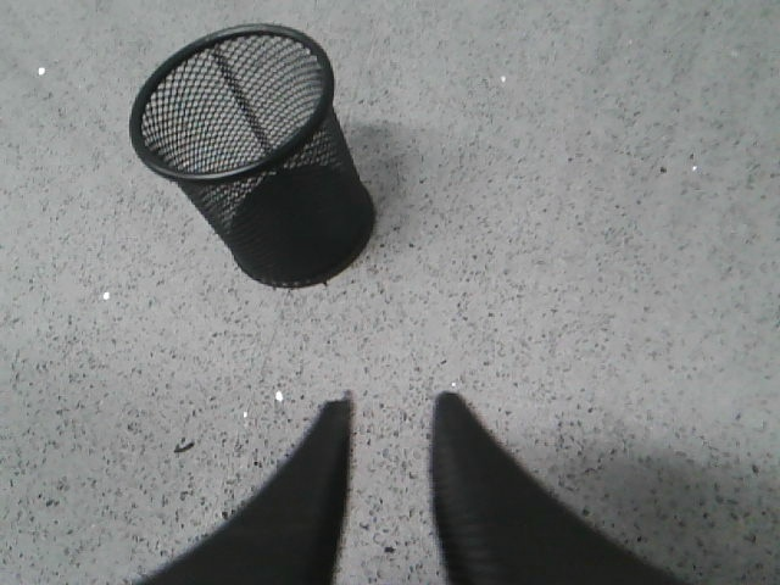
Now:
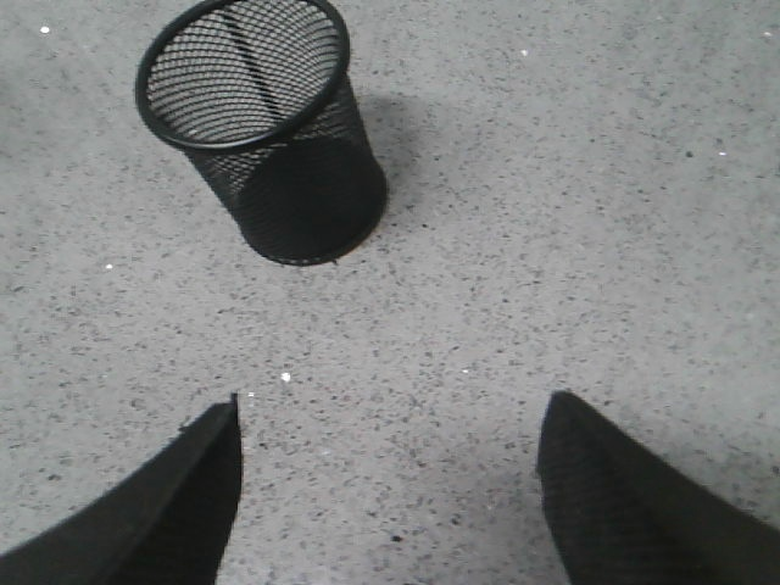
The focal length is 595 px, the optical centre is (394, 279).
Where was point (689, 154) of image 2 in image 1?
[663, 169]
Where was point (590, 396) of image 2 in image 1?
[573, 404]
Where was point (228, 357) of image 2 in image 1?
[222, 379]
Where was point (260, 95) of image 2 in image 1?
[250, 127]
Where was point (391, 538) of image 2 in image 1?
[384, 549]
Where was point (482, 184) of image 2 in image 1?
[465, 204]
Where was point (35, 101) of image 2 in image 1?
[33, 139]
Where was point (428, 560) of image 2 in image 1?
[420, 569]
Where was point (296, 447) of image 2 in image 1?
hidden
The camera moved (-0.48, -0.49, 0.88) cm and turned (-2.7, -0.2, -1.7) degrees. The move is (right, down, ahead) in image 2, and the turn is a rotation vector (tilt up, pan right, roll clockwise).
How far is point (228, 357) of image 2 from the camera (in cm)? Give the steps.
In image 1: (222, 379)
Lens distortion: small
Corrected for the turn = (222, 379) rotated by (2.7, 0.2, 1.7) degrees = (223, 345)
Shift in y = 345 - 357 = -12 px
Pixels from centre = 345 - 279 = 66 px
Depth = (focal length × move down - pixels from centre × move ahead) / shift = (595 × (-0.49) - 66 × 0.88) / (-12) = (-291.55 - 58.08) / (-12) = -349.63 / (-12) = 29.1 cm
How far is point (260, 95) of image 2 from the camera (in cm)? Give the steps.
In image 1: (250, 127)
Lens distortion: small
Corrected for the turn = (250, 127) rotated by (2.7, 0.2, 1.7) degrees = (255, 93)
Shift in x = 255 - 260 = -5 px, too small to triangulate
Depth ≈ 30.1 cm
